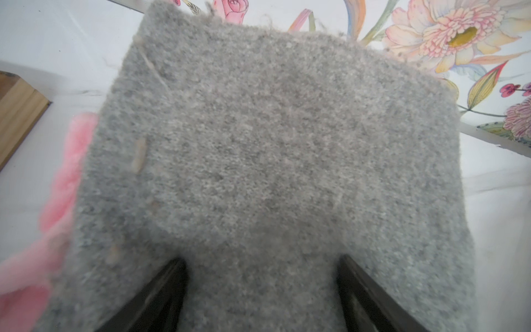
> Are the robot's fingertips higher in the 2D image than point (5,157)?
No.
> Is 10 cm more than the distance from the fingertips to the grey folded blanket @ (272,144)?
Yes.
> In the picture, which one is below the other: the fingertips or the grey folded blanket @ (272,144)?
The fingertips.
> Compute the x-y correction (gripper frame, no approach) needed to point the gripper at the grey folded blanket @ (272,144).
Right by 0.5 cm / up by 4.8 cm.
